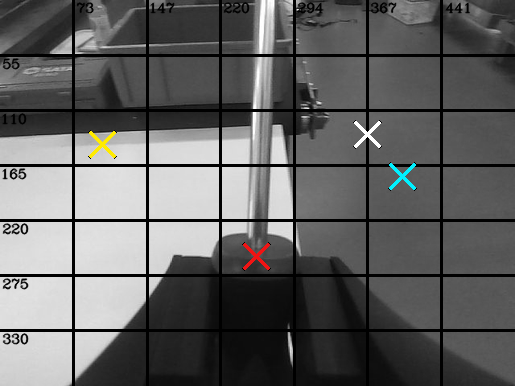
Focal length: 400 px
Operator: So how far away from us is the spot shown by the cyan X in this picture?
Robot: 2.077 meters.
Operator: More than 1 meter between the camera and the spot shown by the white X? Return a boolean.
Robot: True
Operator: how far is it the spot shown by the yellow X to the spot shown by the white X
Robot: 1.768 meters.
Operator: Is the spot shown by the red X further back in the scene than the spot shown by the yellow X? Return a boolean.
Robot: False
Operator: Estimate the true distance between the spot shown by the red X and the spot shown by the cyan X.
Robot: 2.122 meters.
